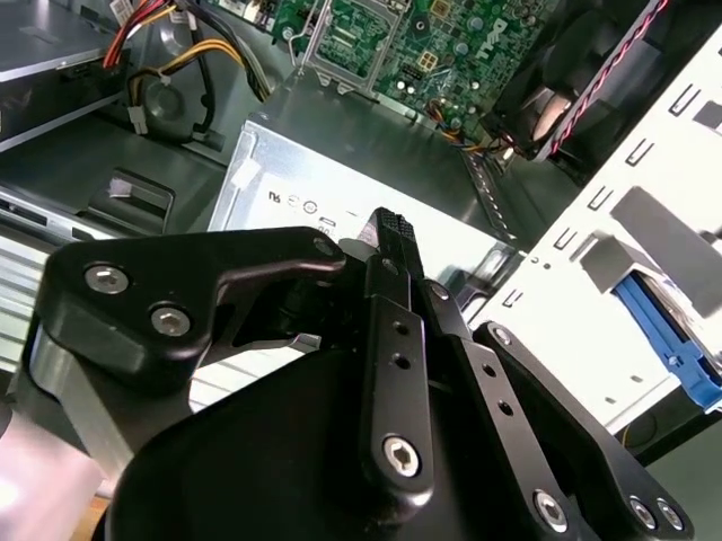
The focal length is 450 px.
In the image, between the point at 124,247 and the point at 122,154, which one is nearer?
the point at 124,247

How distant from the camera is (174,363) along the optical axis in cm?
6.8

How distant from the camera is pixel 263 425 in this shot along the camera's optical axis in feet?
0.224

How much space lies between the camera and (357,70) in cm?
30.4

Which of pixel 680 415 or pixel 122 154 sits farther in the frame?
pixel 680 415

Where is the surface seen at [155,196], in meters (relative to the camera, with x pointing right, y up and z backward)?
(-0.099, 0.035, -0.214)

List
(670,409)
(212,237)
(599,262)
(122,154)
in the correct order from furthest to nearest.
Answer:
1. (670,409)
2. (599,262)
3. (122,154)
4. (212,237)

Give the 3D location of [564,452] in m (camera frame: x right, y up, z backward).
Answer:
(0.044, -0.039, -0.095)

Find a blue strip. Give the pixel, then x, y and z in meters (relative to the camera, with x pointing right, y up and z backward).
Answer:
(677, 351), at (0.211, -0.055, -0.293)

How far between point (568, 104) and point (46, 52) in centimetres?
27.1

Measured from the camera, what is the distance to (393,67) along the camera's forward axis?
301 millimetres

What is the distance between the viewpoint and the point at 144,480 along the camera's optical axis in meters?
0.054

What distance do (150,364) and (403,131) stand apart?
0.254 m

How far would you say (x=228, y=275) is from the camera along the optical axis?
0.290 feet

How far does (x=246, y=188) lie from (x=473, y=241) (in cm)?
11.0

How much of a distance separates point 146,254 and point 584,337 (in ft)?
1.516

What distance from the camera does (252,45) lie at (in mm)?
307

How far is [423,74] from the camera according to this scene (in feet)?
0.994
